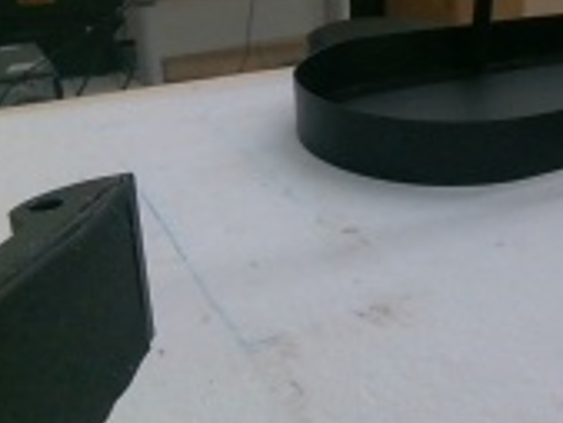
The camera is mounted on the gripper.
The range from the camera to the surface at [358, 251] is 26.5 cm.
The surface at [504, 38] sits 46.0 cm from the camera.
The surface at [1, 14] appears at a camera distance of 256.9 cm.
